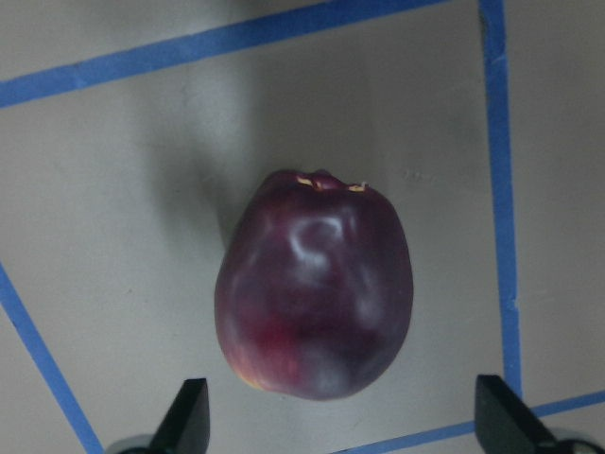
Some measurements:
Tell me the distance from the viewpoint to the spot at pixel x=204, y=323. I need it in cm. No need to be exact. The camera is 22 centimetres from the spot at pixel x=204, y=323.
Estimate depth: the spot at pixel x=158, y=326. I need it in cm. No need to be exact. Roughly 21 centimetres from the viewpoint.
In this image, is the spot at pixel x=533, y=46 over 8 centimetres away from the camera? Yes
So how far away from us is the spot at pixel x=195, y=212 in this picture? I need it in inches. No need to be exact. Looks like 8 inches.
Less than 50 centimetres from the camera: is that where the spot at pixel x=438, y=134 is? Yes
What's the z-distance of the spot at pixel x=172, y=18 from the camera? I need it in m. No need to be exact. Around 0.16 metres.
